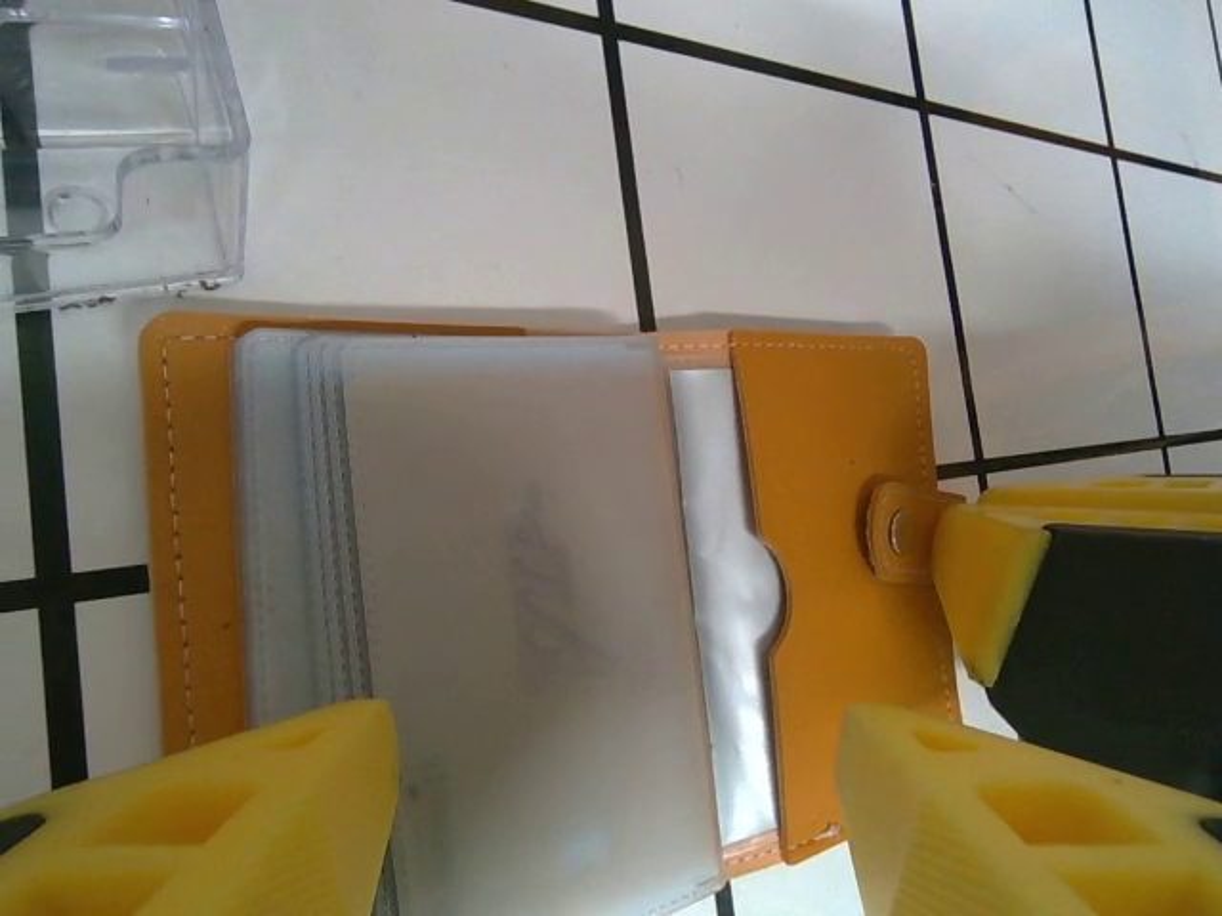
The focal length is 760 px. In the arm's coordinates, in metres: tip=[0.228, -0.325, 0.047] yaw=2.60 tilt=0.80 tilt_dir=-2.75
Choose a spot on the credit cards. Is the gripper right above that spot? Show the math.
Credit cards: at (505, 611)
Going straight down, the gripper lands at: (523, 705)
Gap right in the picture ≈ -0.004 m
Gap up in the picture ≈ 0.014 m
Picture right, in the arm's axes = (cos(yaw), sin(yaw)) = (cos(2.60), sin(2.60)) = (-0.857, 0.516)
Picture up, in the arm's axes = (-sin(yaw), cos(yaw)) = (-0.516, -0.857)
Move = gap right · picture right + gap up · picture up = -0.004 · (-0.857, 0.516) + 0.014 · (-0.516, -0.857) = (-0.004, -0.014) m
Target = tip + move = (0.228, -0.325) + (-0.004, -0.014) = (0.224, -0.339) m
Distance to move = √((-0.004)² + (-0.014)²) = 0.015 m
Lined up (within 0.02 m)? 0.015 < 0.02, so yes
